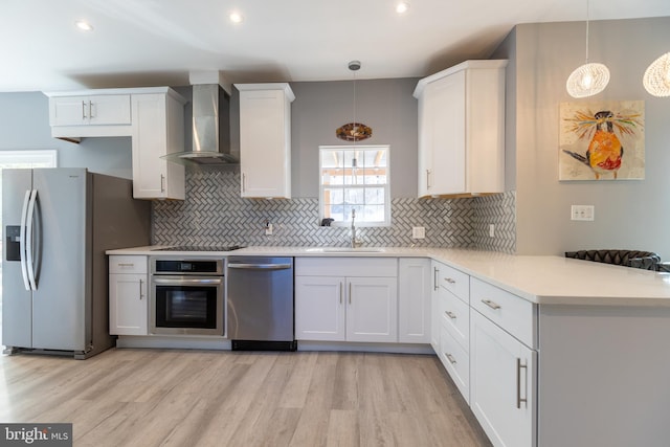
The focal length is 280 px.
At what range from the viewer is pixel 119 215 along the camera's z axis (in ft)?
9.15

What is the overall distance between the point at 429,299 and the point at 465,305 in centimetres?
76

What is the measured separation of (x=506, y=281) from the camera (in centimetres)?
124

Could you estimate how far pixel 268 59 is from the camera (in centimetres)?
269

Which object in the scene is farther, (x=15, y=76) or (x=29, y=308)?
(x=15, y=76)

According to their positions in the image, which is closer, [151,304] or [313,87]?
[151,304]

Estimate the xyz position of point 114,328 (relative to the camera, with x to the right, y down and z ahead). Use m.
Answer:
(-2.08, 0.99, 2.62)

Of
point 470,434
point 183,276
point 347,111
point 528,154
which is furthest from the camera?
point 347,111

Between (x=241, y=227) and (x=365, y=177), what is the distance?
1537 mm

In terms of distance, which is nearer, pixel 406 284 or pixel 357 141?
pixel 406 284

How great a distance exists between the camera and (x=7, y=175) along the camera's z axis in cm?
245

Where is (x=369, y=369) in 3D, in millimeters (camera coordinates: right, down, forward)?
(278, 1188, 2270)

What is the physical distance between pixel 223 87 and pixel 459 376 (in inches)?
132

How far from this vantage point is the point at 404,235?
3062mm

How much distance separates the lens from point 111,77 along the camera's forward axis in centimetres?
298

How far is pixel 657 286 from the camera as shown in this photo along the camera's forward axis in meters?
1.12

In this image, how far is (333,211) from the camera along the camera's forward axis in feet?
10.5

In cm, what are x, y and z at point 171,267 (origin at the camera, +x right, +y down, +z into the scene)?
(-153, 41, 260)

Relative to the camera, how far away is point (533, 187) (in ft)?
7.19

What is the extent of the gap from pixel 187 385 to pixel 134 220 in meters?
1.89

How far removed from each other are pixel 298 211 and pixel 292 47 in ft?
5.22

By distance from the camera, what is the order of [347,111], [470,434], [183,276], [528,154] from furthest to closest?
[347,111], [183,276], [528,154], [470,434]

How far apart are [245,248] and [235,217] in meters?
0.50
